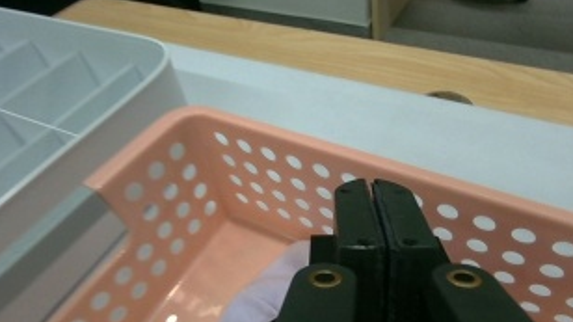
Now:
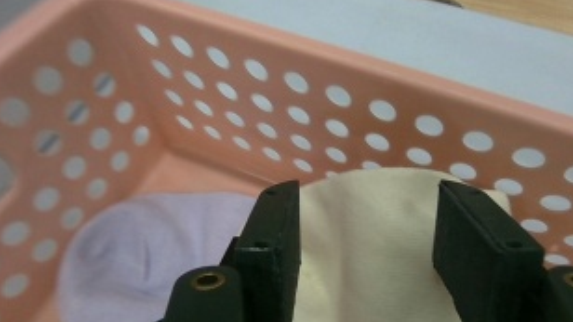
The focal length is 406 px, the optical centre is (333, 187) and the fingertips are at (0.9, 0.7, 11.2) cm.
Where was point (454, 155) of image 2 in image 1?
[469, 233]
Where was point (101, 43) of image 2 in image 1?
[190, 144]
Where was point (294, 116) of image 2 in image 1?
[322, 194]
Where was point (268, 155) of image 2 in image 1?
[303, 223]
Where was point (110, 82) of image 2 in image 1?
[193, 170]
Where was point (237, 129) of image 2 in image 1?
[280, 203]
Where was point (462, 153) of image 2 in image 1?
[474, 232]
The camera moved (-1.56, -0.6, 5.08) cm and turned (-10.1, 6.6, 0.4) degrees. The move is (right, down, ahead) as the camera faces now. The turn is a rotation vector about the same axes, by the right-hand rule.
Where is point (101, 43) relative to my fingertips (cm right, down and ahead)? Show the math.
Same point in image 1: (190, 144)
Lens distortion: small
Without the rotation = (190, 144) rotated by (10.1, -6.6, -0.4) degrees = (128, 66)
Shift in x = 128 − 101 = 27 px
Pixels from centre = 128 − 333 = -205 px
Depth = (focal length × move right − pixels from centre × move ahead) ÷ shift = (406 × (-1.56) − (-205) × 5.08) ÷ 27 = (-633.36 − (-1041.4)) ÷ 27 = 408.04 ÷ 27 = 15.1 cm
Right of the camera = (x − centre x) × depth ÷ focal length = (101 − 333) × 15.1 ÷ 406 = -8.6 cm
Down from the camera = (y − centre y) × depth ÷ focal length = (43 − 187) × 15.1 ÷ 406 = -5.4 cm
From the fingertips = (right, down, depth) − fingertips = (-8.6, -5.4, 15.1) − (0.9, 0.7, 11.2) = (-9.5, -6.1, 3.9) cm
Between the fingers? no
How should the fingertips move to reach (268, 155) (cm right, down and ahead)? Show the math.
Same point in image 1: (303, 223)
Lens distortion: small
Without the rotation = (303, 223) rotated by (10.1, -6.6, -0.4) degrees = (255, 152)
Shift in x = 255 − 268 = -13 px
Pixels from centre = 255 − 333 = -78 px
Depth = (focal length × move right − pixels from centre × move ahead) ÷ shift = (406 × (-1.56) − (-78) × 5.08) ÷ (-13) = (-633.36 − (-396.24)) ÷ (-13) = -237.12 ÷ (-13) = 18.2 cm
Right of the camera = (x − centre x) × depth ÷ focal length = (268 − 333) × 18.2 ÷ 406 = -2.9 cm
Down from the camera = (y − centre y) × depth ÷ focal length = (155 − 187) × 18.2 ÷ 406 = -1.4 cm
From the fingertips = (right, down, depth) − fingertips = (-2.9, -1.4, 18.2) − (0.9, 0.7, 11.2) = (-3.8, -2.1, 7.0) cm
Between the fingers? no
